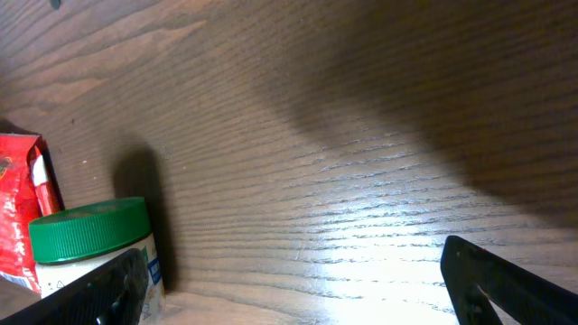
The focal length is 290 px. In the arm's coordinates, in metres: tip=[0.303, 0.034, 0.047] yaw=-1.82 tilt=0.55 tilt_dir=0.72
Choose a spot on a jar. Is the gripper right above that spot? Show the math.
Jar: at (83, 235)
Going straight down, the gripper lands at: (341, 216)
Error right in the picture: about -0.136 m
Error up in the picture: about -0.017 m
Picture right, in the arm's axes = (cos(yaw), sin(yaw)) = (cos(-1.82), sin(-1.82)) = (-0.247, -0.969)
Picture up, in the arm's axes = (-sin(yaw), cos(yaw)) = (0.969, -0.247)
Move = error right * picture right + error up * picture up = -0.136 * (-0.247, -0.969) + (-0.017) * (0.969, -0.247) = (0.017, 0.136) m
New position = tip + move = (0.303, 0.034) + (0.017, 0.136) = (0.320, 0.170) m
Distance to move = sqrt(0.017^2 + 0.136^2) = 0.137 m
Lined up (within 0.02 m)? 0.137 >= 0.02, so no
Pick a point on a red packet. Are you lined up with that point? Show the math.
Red packet: at (29, 199)
Going straight down, the gripper lands at: (341, 216)
Error right in the picture: about -0.280 m
Error up in the picture: about -0.022 m (as if seen from straight overhead; perspective puts the point's pixel above the landing spot)
Picture right, in the arm's axes = (cos(yaw), sin(yaw)) = (cos(-1.82), sin(-1.82)) = (-0.247, -0.969)
Picture up, in the arm's axes = (-sin(yaw), cos(yaw)) = (0.969, -0.247)
Move = error right * picture right + error up * picture up = -0.280 * (-0.247, -0.969) + (-0.022) * (0.969, -0.247) = (0.048, 0.277) m
New position = tip + move = (0.303, 0.034) + (0.048, 0.277) = (0.351, 0.311) m
Distance to move = sqrt(0.048^2 + 0.277^2) = 0.281 m
Lined up (within 0.02 m)? 0.281 >= 0.02, so no
